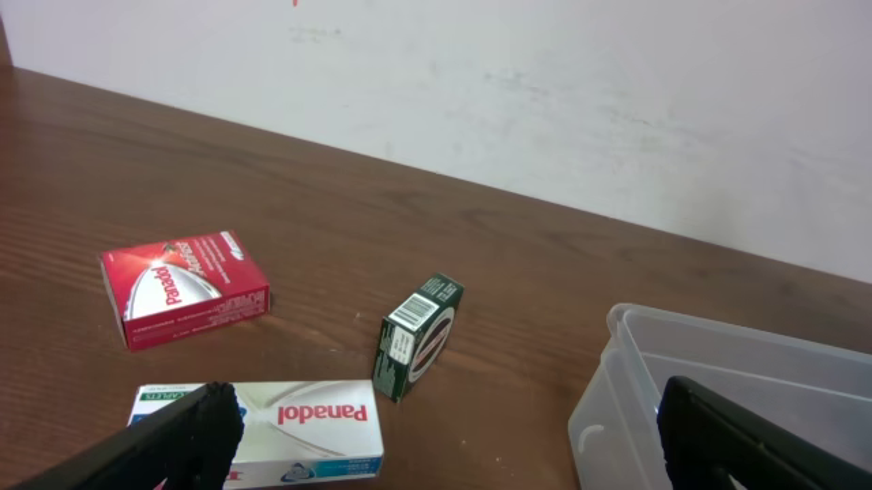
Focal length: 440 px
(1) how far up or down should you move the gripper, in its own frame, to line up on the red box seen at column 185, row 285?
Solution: down 7.8 cm
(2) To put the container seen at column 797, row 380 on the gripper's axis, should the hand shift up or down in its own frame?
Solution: down
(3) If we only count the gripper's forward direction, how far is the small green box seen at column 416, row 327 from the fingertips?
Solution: 14.2 cm
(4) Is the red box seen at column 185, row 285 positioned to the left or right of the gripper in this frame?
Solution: left
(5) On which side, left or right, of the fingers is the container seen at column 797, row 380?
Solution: right
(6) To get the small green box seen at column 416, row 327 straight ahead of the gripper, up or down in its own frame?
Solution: down
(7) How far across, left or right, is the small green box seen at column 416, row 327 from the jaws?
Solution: left 1.3 cm
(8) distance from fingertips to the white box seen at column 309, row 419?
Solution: 16.5 cm
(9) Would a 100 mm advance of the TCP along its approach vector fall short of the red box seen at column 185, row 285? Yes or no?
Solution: yes
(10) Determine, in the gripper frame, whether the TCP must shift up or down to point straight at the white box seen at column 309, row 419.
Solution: down
